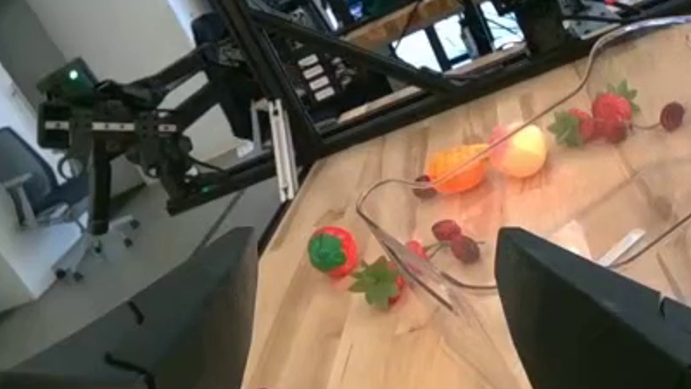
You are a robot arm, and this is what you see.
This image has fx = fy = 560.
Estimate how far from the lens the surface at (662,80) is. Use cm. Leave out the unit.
53.4
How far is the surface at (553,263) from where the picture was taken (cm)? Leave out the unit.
8.9
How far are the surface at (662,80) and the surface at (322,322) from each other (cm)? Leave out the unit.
39.4
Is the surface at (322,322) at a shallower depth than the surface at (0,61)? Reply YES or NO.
YES
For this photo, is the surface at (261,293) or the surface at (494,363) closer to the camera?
surface at (494,363)
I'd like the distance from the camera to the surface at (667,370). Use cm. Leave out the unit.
6.3
